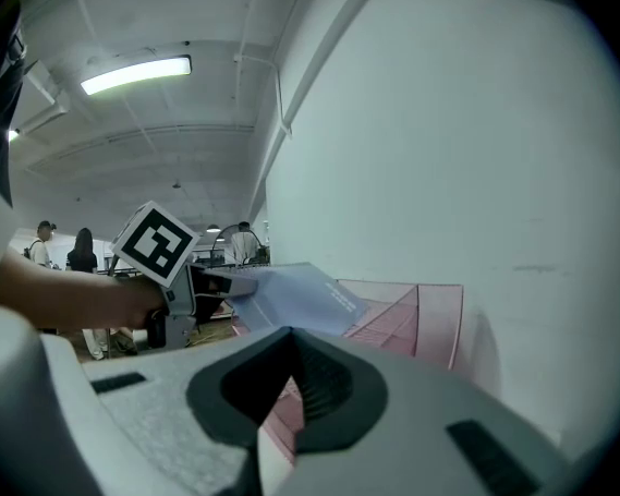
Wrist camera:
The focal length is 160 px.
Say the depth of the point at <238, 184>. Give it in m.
4.141
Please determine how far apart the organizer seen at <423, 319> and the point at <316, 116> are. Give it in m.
0.977
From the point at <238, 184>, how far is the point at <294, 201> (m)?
3.841
